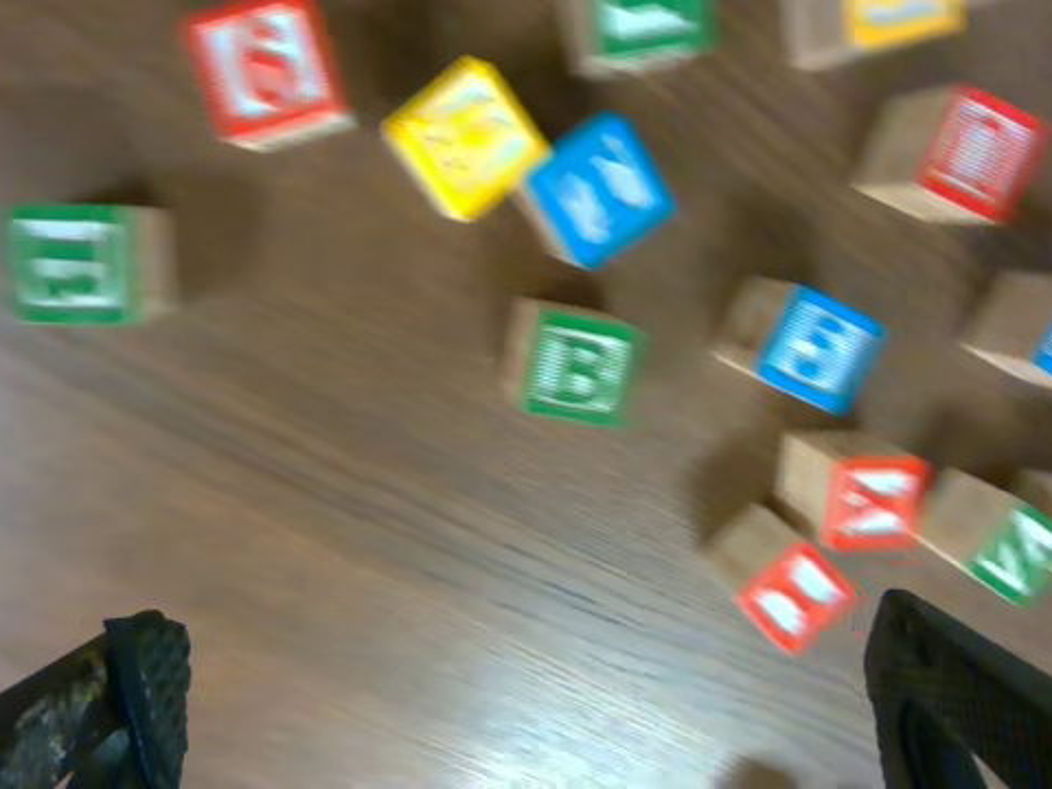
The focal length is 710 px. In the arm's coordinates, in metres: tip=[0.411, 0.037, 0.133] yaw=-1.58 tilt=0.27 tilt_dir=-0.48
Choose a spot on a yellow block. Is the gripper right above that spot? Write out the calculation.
Yellow block: at (463, 134)
Spot straight below the gripper: (448, 404)
Offset right in the picture ≈ 0.003 m
Offset up in the picture ≈ 0.080 m
Picture right, in the arm's axes = (cos(yaw), sin(yaw)) = (cos(-1.58), sin(-1.58)) = (-0.009, -1.000)
Picture up, in the arm's axes = (-sin(yaw), cos(yaw)) = (1.000, -0.009)
Move = offset right × picture right + offset up × picture up = 0.003 × (-0.009, -1.000) + 0.080 × (1.000, -0.009) = (0.080, -0.004) m
Target = tip + move = (0.411, 0.037) + (0.080, -0.004) = (0.491, 0.033) m
Length of the move = √(0.080² + (-0.004)²) = 0.080 m
Lined up (within 0.02 m)? 0.080 ≥ 0.02, so no
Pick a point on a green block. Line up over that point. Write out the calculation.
Green block: at (584, 353)
Spot straight below the gripper: (448, 404)
Offset right in the picture ≈ 0.037 m
Offset up in the picture ≈ 0.021 m
Picture right, in the arm's axes = (cos(yaw), sin(yaw)) = (cos(-1.58), sin(-1.58)) = (-0.009, -1.000)
Picture up, in the arm's axes = (-sin(yaw), cos(yaw)) = (1.000, -0.009)
Move = offset right × picture right + offset up × picture up = 0.037 × (-0.009, -1.000) + 0.021 × (1.000, -0.009) = (0.021, -0.037) m
Target = tip + move = (0.411, 0.037) + (0.021, -0.037) = (0.432, 0.000) m
Length of the move = √(0.021² + (-0.037)²) = 0.043 m
Lined up before the move (within 0.02 m)? 0.043 ≥ 0.02, so no
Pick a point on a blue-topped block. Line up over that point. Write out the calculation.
Blue-topped block: at (599, 193)
Spot straight below the gripper: (448, 404)
Offset right in the picture ≈ 0.039 m
Offset up in the picture ≈ 0.065 m
Picture right, in the arm's axes = (cos(yaw), sin(yaw)) = (cos(-1.58), sin(-1.58)) = (-0.009, -1.000)
Picture up, in the arm's axes = (-sin(yaw), cos(yaw)) = (1.000, -0.009)
Move = offset right × picture right + offset up × picture up = 0.039 × (-0.009, -1.000) + 0.065 × (1.000, -0.009) = (0.065, -0.040) m
Target = tip + move = (0.411, 0.037) + (0.065, -0.040) = (0.476, -0.003) m
Length of the move = √(0.065² + (-0.040)²) = 0.076 m
Lined up before the move (within 0.02 m)? 0.076 ≥ 0.02, so no
